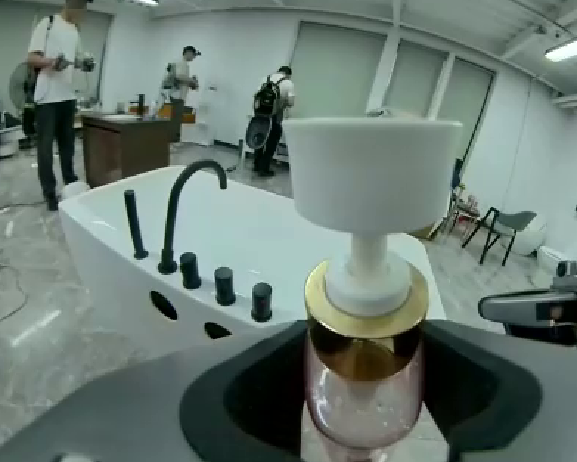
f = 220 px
Query: What's nearer the camera in this picture, point column 458, row 238 or point column 207, row 185? Reply in plain English.
Result: Point column 207, row 185 is nearer.
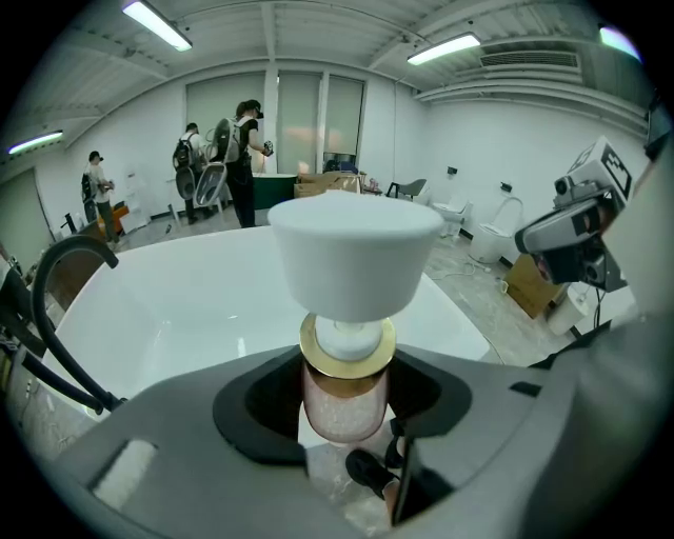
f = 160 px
Query: What's nearer the camera in this picture, point column 459, row 264 or point column 467, row 283? Reply in plain English.
Result: Point column 467, row 283 is nearer.
